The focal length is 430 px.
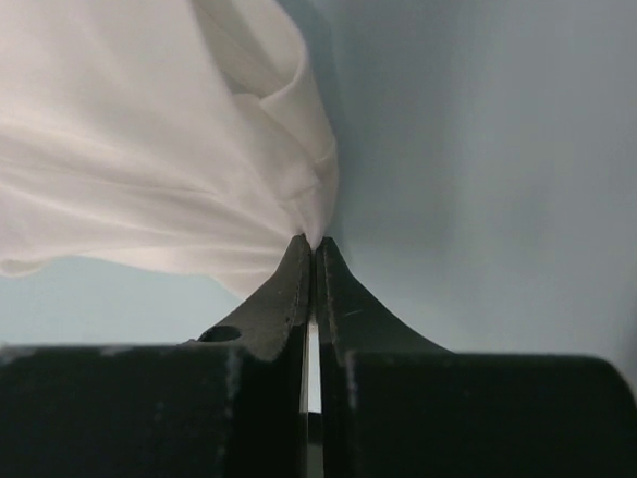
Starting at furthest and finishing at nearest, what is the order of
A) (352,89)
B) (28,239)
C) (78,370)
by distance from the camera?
(28,239) > (352,89) > (78,370)

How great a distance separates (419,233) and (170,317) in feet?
0.426

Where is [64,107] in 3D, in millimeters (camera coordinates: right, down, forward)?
(-90, -47, 151)

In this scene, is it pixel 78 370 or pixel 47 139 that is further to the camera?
pixel 47 139

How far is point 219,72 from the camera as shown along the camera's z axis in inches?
5.42

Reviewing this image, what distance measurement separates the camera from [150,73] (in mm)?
139

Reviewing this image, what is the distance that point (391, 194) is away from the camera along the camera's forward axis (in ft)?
0.469

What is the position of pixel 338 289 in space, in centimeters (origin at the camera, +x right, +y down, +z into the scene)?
(0.5, 1.2, 10.2)

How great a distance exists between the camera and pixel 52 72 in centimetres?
14.6

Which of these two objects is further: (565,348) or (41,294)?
(41,294)

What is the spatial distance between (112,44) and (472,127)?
0.115 meters

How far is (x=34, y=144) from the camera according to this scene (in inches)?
6.44

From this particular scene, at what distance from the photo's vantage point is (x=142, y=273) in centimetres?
19.7

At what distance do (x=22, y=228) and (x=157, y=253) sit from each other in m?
0.072

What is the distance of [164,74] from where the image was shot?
13.8cm

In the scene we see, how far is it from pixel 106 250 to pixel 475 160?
0.153 m

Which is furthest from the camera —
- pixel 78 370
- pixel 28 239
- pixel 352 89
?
pixel 28 239

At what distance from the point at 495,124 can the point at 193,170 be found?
0.100 metres

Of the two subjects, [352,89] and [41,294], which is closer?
[352,89]

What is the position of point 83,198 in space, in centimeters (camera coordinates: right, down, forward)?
(-9.5, -1.6, 17.2)

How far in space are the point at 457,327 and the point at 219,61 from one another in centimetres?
12.8

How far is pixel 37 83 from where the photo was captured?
14.9cm

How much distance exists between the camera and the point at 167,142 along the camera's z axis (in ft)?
0.488
